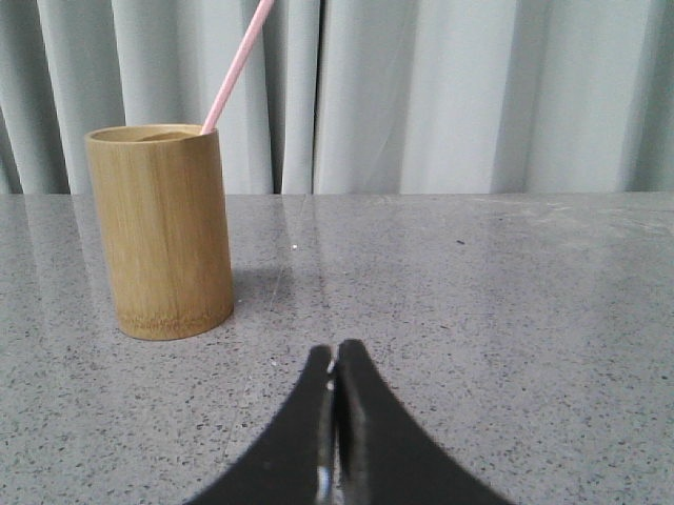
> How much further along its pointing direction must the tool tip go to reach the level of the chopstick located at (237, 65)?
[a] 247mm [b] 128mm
a
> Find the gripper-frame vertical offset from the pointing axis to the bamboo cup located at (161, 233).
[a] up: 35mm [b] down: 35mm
b
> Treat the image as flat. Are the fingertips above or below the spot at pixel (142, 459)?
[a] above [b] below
a
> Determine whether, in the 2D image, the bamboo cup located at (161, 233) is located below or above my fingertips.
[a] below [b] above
b
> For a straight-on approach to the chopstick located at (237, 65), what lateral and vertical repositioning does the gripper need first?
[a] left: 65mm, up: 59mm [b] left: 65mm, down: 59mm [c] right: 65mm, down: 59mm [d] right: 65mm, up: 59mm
a
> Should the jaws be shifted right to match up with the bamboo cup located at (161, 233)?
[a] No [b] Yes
a
